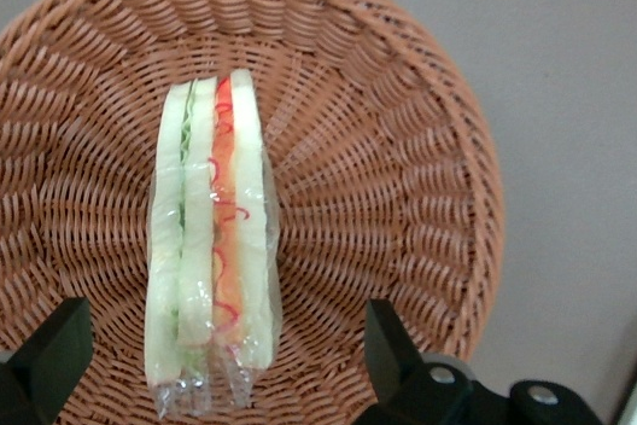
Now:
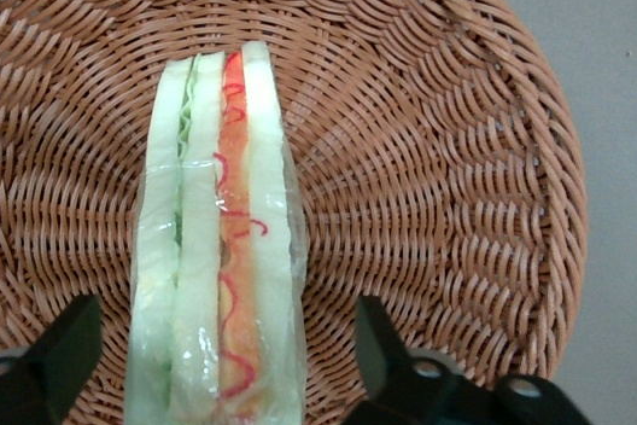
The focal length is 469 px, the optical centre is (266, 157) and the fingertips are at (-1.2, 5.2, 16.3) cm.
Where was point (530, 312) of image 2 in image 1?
[462, 283]
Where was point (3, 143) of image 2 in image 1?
[36, 152]
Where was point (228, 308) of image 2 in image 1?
[219, 271]
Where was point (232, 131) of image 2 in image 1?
[222, 140]
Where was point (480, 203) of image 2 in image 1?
[426, 197]
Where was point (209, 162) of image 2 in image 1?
[204, 165]
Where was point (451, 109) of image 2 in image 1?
[400, 121]
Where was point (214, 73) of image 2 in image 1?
[208, 94]
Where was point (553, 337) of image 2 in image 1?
[480, 302]
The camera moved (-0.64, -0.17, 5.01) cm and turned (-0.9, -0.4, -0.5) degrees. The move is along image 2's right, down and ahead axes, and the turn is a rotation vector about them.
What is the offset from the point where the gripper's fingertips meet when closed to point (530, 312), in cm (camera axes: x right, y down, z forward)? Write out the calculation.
Match in image 1: (462, 283)
Lens distortion: small
Corrected for the turn = (462, 283) rotated by (0.9, 0.4, 0.5) degrees = (464, 277)
Disparity in x = 464 - 530 = -66 px
Pixels from centre = 464 - 266 = 198 px
Depth = (focal length * move right - pixels from centre * move ahead) / disparity = (469 * (-0.64) - 198 * 5.01) / (-66) = (-300.16 - 991.98) / (-66) = -1292.14 / (-66) = 19.6 cm
Right of the camera = (x - centre x) * depth / focal length = (530 - 266) * 19.6 / 469 = 11.0 cm
Down from the camera = (y - centre y) * depth / focal length = (312 - 157) * 19.6 / 469 = 6.5 cm
Offset = (right, down, depth) - fingertips = (11.0, 6.5, 19.6) - (-1.2, 5.2, 16.3) = (12.2, 1.3, 3.3) cm
Is that point where the fingertips would close? no
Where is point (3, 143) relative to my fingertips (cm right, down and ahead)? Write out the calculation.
Match in image 1: (36, 152)
Lens distortion: small
Corrected for the turn = (36, 152) rotated by (0.9, 0.4, 0.5) degrees = (40, 143)
Disparity in x = 40 - 3 = 37 px
Pixels from centre = 40 - 266 = -226 px
Depth = (focal length * move right - pixels from centre * move ahead) / disparity = (469 * (-0.64) - (-226) * 5.01) / 37 = (-300.16 - (-1132.26)) / 37 = 832.1 / 37 = 22.5 cm
Right of the camera = (x - centre x) * depth / focal length = (3 - 266) * 22.5 / 469 = -12.6 cm
Down from the camera = (y - centre y) * depth / focal length = (143 - 157) * 22.5 / 469 = -0.7 cm
Offset = (right, down, depth) - fingertips = (-12.6, -0.7, 22.5) - (-1.2, 5.2, 16.3) = (-11.4, -5.9, 6.2) cm
Is that point where the fingertips would close? no
